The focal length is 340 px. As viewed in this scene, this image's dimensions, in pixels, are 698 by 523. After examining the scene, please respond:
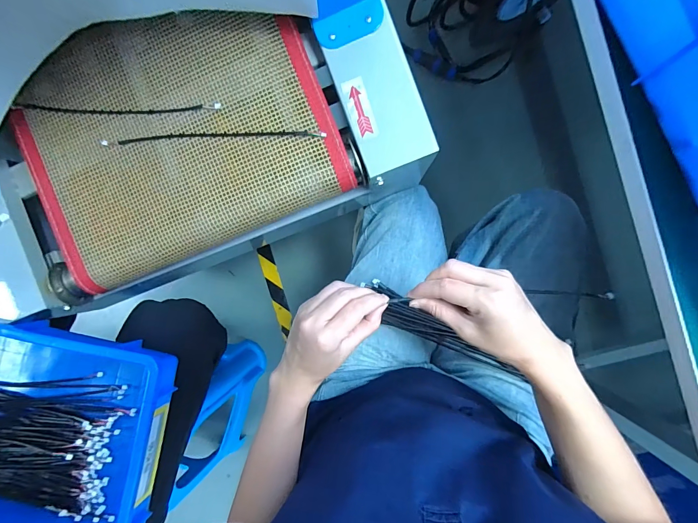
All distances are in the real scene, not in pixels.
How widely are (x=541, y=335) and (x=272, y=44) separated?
43.4 centimetres

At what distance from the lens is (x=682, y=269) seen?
27.0 cm

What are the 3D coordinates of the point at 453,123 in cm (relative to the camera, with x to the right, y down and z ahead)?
(29.7, -39.4, 100.8)

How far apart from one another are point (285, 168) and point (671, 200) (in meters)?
0.372

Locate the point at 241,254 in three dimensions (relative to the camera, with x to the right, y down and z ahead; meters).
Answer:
(-0.333, -0.020, 1.043)

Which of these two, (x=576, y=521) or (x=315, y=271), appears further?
(x=315, y=271)

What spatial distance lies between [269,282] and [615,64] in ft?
2.902

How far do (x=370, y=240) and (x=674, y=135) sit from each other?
366 millimetres

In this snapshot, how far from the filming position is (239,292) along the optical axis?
1072mm

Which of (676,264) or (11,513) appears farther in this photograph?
(11,513)

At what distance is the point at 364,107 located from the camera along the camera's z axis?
40.7 cm

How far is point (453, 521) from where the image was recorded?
0.230 metres

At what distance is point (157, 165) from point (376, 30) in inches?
12.33

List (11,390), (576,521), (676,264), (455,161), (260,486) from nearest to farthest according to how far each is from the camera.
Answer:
(576,521)
(676,264)
(260,486)
(11,390)
(455,161)

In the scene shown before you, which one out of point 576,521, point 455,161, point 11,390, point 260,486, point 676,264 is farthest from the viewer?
point 455,161

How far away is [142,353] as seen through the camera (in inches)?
16.63

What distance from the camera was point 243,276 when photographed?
42.26 inches

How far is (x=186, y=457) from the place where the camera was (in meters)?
0.896

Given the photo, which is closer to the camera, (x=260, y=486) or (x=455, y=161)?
(x=260, y=486)

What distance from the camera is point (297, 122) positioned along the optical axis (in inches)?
16.71

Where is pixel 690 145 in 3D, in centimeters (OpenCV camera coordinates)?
(24.3, -8.2, 25.5)

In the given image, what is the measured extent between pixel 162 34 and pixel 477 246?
50.6 cm

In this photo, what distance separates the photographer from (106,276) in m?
0.442
